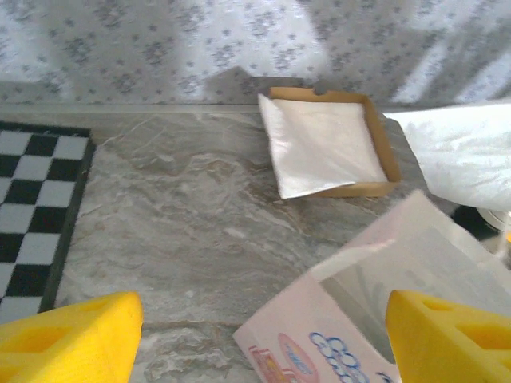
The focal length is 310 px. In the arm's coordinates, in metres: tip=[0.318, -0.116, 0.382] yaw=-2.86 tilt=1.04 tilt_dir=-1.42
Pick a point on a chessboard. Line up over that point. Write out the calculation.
Chessboard: pixel (32, 199)
Where the gripper would land: (204, 373)
Offset right in the image ≈ -0.253 m
Offset up in the image ≈ 0.198 m
Image right, in the arm's axes = (cos(yaw), sin(yaw)) = (cos(-2.86), sin(-2.86)) = (-0.961, -0.278)
Image up, in the arm's axes = (-sin(yaw), cos(yaw)) = (0.278, -0.961)
Move = offset right * image right + offset up * image up = -0.253 * (-0.961, -0.278) + 0.198 * (0.278, -0.961) = (0.298, -0.120) m
New position = tip + move = (0.318, -0.116) + (0.298, -0.120) = (0.616, -0.236) m
Distance to move = sqrt(0.298^2 + (-0.120)^2) = 0.321 m
Lined up before moving (within 0.02 m)? 0.321 >= 0.02, so no
